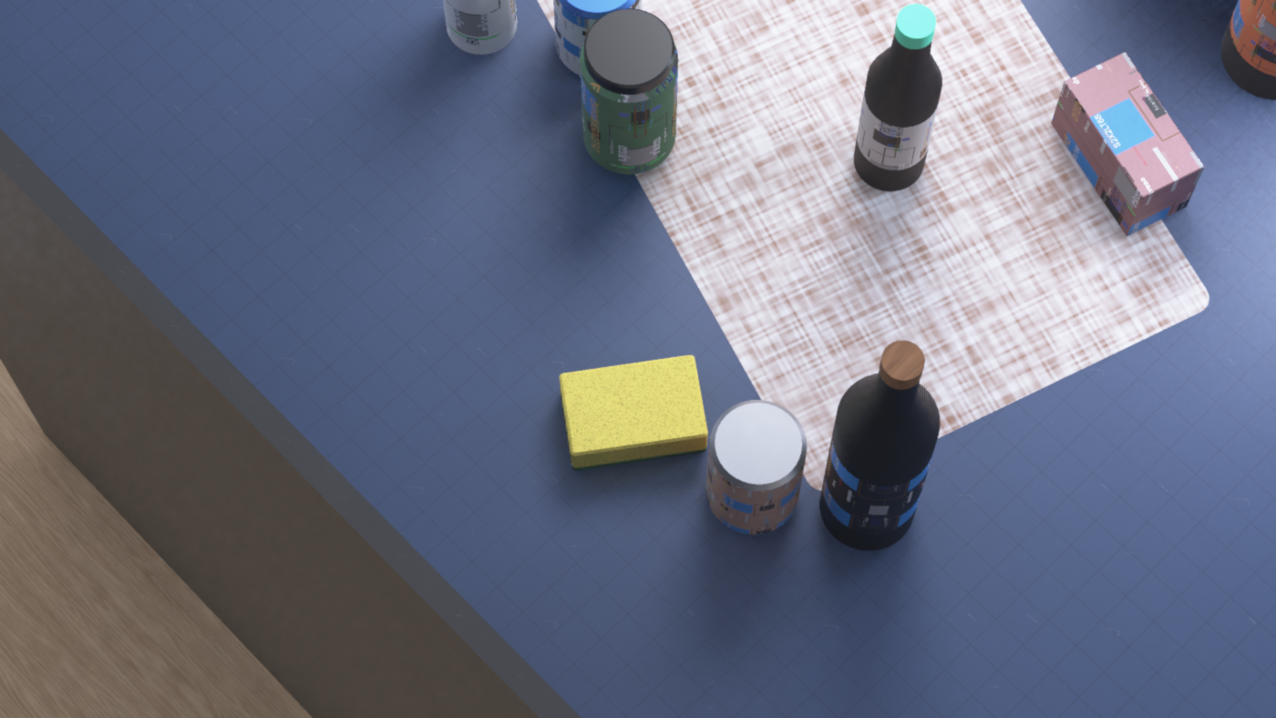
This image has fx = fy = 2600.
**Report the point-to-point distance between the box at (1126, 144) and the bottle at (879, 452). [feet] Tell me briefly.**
Going straight from the box at (1126, 144) to the bottle at (879, 452) covers 1.3 ft.

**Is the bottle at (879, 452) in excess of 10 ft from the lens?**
nope

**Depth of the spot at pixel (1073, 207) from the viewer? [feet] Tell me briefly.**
Looking through the camera, the spot at pixel (1073, 207) is about 7.1 ft away.

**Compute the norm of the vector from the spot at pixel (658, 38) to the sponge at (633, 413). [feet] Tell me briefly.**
The Euclidean distance from the spot at pixel (658, 38) to the sponge at (633, 413) measures 1.0 ft.

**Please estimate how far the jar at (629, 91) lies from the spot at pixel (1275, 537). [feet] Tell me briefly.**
distance from the jar at (629, 91) to the spot at pixel (1275, 537) is roughly 2.0 ft

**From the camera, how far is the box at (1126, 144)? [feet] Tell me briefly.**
From where the picture was taken, the box at (1126, 144) is about 6.9 ft away.

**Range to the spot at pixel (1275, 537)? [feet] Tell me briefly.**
The estimated depth of the spot at pixel (1275, 537) from the camera is 6.8 ft.

